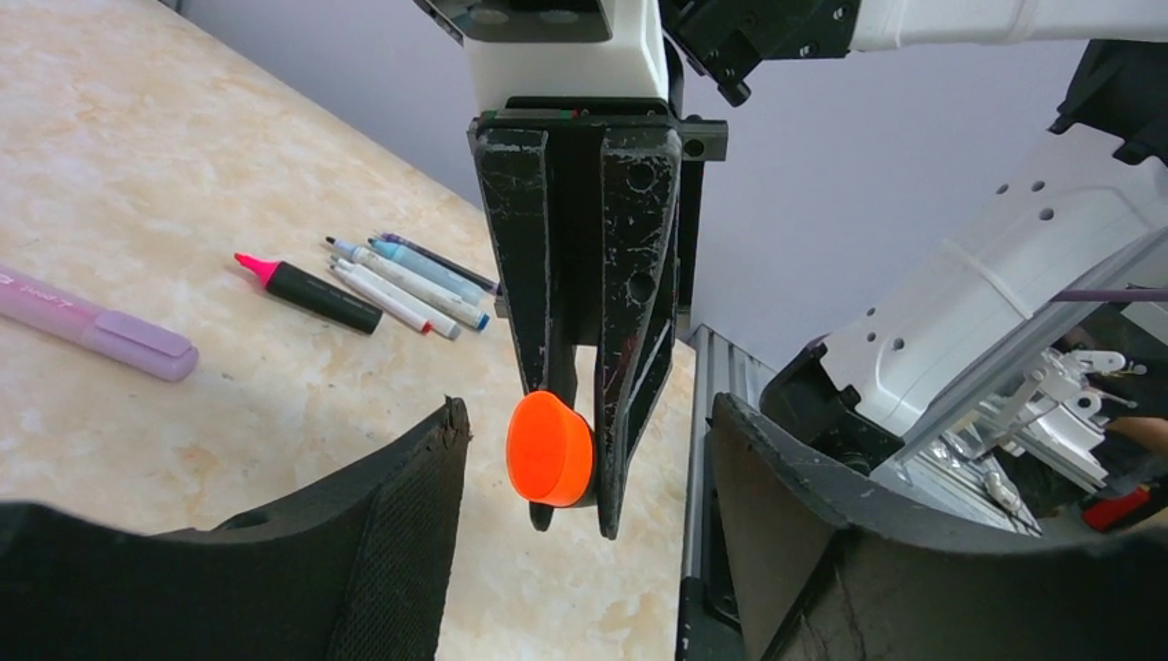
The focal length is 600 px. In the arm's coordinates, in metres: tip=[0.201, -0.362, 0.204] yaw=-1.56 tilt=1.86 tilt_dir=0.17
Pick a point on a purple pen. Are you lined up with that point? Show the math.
Purple pen: at (46, 309)
Going straight down, the gripper lands at: (579, 428)
Offset right in the image ≈ -0.211 m
Offset up in the image ≈ 0.133 m
Image right, in the arm's axes = (cos(yaw), sin(yaw)) = (cos(-1.56), sin(-1.56)) = (0.011, -1.000)
Image up, in the arm's axes = (-sin(yaw), cos(yaw)) = (1.000, 0.011)
Move = offset right * image right + offset up * image up = -0.211 * (0.011, -1.000) + 0.133 * (1.000, 0.011) = (0.131, 0.212) m
Target = tip + move = (0.201, -0.362) + (0.131, 0.212) = (0.332, -0.150) m
Distance to move = sqrt(0.131^2 + 0.212^2) = 0.249 m
Lined up (within 0.02 m)? 0.249 >= 0.02, so no
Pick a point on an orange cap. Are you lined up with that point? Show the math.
Orange cap: at (548, 437)
Going straight down, the gripper lands at: (579, 428)
Offset right in the image ≈ -0.008 m
Offset up in the image ≈ -0.009 m
Image right, in the arm's axes = (cos(yaw), sin(yaw)) = (cos(-1.56), sin(-1.56)) = (0.011, -1.000)
Image up, in the arm's axes = (-sin(yaw), cos(yaw)) = (1.000, 0.011)
Move = offset right * image right + offset up * image up = -0.008 * (0.011, -1.000) + (-0.009) * (1.000, 0.011) = (-0.009, 0.008) m
Target = tip + move = (0.201, -0.362) + (-0.009, 0.008) = (0.192, -0.354) m
Distance to move = sqrt((-0.009)^2 + 0.008^2) = 0.012 m
Lined up (within 0.02 m)? 0.012 < 0.02, so yes
